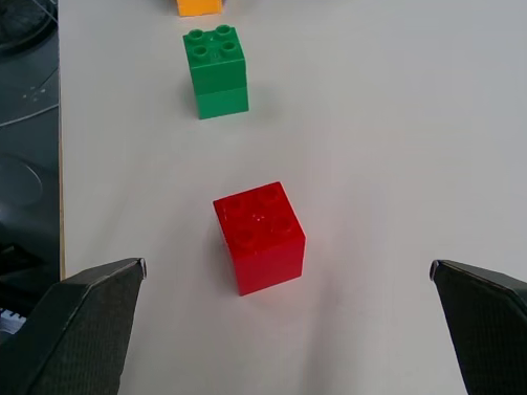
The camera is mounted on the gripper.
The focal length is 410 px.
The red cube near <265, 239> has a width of 3 centimetres.
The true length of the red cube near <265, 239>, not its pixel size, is 4 centimetres.
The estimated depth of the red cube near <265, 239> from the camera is 16 centimetres.
